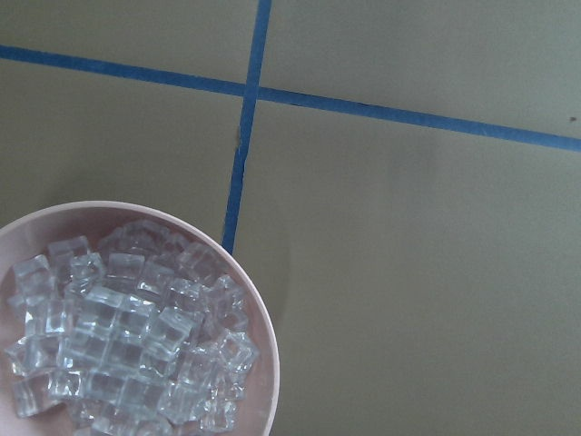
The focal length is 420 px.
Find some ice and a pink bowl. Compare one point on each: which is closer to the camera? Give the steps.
Ice: pixel (31, 391), depth ≈ 28.4 cm
Pink bowl: pixel (24, 236), depth ≈ 25.2 cm
Comparison: 25.2 < 28.4
Closer: pink bowl
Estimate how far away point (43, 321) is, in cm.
27.3
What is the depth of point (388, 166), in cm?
33.9
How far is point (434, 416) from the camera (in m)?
0.349
